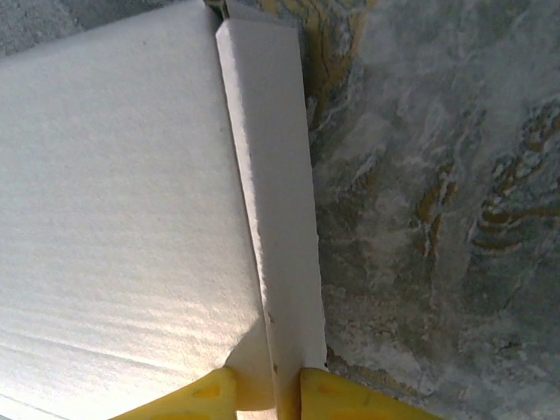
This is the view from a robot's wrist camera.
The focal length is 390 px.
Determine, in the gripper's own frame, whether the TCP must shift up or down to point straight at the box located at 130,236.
up
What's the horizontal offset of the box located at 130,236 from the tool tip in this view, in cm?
left 3.1
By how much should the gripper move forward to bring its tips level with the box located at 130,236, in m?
0.010
